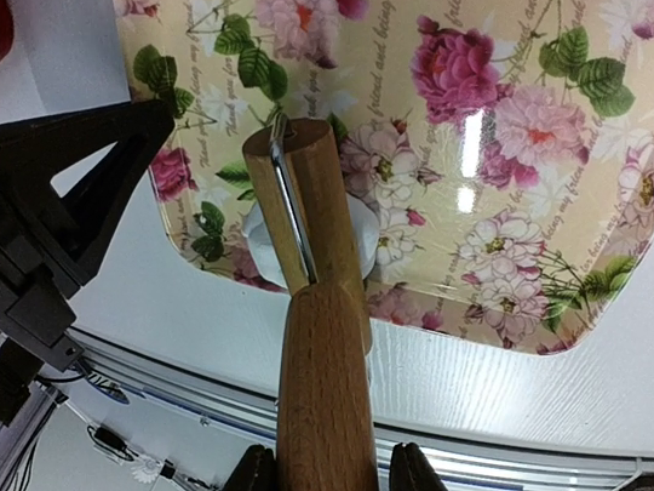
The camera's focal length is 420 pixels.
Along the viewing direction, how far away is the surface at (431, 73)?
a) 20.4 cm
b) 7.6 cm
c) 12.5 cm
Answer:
c
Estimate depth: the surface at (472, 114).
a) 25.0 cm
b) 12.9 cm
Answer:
b
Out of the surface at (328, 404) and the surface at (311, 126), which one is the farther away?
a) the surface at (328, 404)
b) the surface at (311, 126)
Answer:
b
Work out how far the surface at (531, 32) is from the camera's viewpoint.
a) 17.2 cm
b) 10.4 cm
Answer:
b
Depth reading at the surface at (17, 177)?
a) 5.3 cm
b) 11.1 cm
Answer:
b
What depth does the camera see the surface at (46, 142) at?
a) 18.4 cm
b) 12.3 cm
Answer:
b
